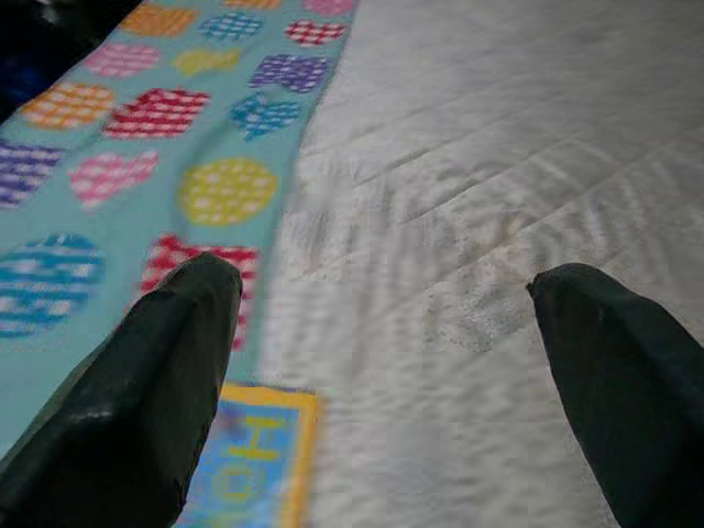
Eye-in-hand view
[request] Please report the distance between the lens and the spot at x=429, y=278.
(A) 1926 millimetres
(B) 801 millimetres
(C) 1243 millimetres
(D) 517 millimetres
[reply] (D)
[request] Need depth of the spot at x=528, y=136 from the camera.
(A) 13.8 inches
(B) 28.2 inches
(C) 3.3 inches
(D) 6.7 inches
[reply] (B)
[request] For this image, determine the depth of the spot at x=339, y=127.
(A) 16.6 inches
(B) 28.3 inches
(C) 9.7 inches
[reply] (B)
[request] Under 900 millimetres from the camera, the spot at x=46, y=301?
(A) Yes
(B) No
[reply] (A)
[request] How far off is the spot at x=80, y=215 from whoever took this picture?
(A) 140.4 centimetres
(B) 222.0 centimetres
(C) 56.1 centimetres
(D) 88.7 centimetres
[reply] (C)
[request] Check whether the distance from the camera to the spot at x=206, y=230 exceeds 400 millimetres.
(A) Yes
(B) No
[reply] (A)
